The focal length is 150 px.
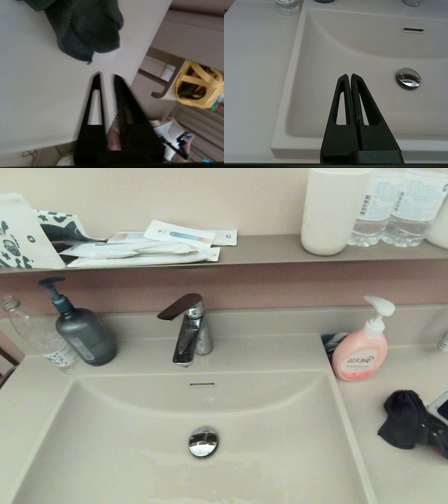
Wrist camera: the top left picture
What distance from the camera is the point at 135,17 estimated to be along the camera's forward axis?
0.242m

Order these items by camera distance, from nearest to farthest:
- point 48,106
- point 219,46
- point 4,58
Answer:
point 4,58 < point 48,106 < point 219,46

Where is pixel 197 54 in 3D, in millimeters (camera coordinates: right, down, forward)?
(328, -113, 612)

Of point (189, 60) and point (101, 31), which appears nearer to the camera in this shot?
point (101, 31)

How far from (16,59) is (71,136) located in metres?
0.176

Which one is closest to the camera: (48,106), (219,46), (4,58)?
(4,58)

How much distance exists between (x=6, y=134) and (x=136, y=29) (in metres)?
0.246

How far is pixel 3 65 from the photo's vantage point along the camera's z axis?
0.475 feet

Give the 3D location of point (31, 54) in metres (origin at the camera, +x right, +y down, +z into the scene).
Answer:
(-0.090, -0.033, 0.159)

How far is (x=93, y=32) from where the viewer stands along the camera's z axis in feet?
0.597

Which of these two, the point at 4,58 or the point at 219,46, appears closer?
the point at 4,58

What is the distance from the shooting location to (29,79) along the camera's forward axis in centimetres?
17.0

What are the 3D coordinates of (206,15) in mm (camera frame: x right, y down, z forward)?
(353, -259, 596)

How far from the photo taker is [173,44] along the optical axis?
0.648 m

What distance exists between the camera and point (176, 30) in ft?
2.079

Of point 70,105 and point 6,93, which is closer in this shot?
point 6,93

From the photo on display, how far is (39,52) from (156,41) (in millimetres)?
617

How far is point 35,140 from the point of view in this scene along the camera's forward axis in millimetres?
215

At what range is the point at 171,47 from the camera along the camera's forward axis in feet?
2.152

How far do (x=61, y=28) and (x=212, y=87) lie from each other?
63.9 centimetres

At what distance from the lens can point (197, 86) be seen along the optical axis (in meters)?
0.654

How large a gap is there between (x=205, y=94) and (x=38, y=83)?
652mm

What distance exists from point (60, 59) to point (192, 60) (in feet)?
1.932
